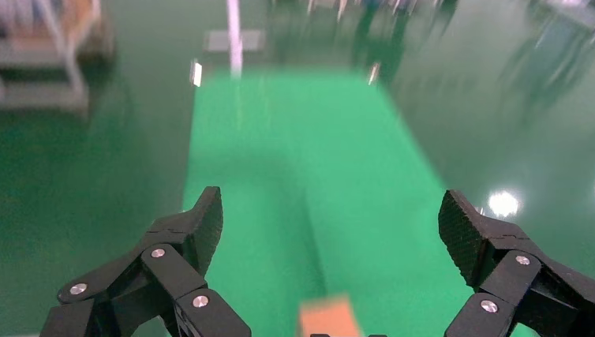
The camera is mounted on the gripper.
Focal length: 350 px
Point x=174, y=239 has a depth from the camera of 0.11 metres.
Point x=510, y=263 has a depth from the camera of 0.10 metres.
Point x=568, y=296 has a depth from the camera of 0.09 metres.
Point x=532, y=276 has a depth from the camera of 0.09 metres.
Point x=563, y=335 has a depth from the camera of 0.09 metres.
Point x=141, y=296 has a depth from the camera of 0.10 metres.
